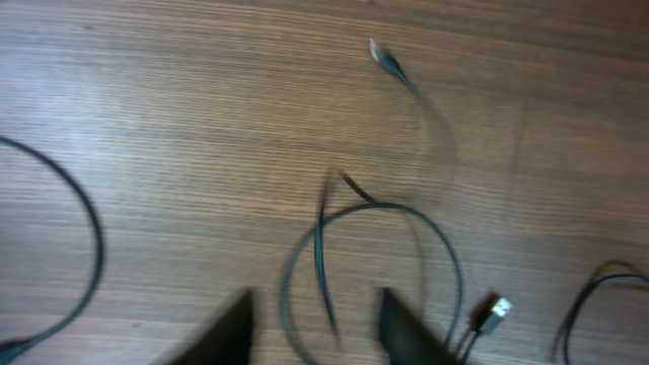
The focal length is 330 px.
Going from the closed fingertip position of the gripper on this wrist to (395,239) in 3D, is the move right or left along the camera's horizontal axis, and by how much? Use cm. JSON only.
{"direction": "right", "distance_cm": 5.6}

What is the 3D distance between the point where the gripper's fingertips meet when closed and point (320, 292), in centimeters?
15.6

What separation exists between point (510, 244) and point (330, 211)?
0.466 ft

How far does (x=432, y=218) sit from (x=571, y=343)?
15.0 cm

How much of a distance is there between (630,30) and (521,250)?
7.55 inches

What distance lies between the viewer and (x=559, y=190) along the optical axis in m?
0.25

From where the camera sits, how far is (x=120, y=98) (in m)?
0.23

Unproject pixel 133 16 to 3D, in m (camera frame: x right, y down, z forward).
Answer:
(-0.134, -0.118, 0.232)

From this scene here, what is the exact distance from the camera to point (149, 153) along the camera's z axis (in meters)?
0.23

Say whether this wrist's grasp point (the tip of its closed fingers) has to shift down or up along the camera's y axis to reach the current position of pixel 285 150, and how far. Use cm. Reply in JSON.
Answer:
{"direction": "up", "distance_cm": 5.7}

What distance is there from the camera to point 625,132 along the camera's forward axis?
0.26m

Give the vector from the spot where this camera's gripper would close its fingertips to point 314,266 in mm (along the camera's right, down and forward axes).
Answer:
(-5, 28, 148)

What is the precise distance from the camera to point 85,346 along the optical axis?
0.23 metres

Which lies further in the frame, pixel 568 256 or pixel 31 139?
pixel 568 256

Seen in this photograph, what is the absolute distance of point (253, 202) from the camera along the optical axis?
239 mm

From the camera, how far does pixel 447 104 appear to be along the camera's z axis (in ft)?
0.81

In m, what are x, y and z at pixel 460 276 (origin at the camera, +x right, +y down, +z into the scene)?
(0.106, 0.072, 0.249)

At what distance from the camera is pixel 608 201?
0.839 ft

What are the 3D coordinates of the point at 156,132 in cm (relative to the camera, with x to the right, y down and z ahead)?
(-11.8, -3.5, 23.4)

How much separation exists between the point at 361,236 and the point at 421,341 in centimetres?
18.2

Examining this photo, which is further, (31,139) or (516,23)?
(516,23)

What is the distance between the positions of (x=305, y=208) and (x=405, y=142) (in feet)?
0.29

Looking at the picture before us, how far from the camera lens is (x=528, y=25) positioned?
0.821 feet

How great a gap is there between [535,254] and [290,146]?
0.21 metres
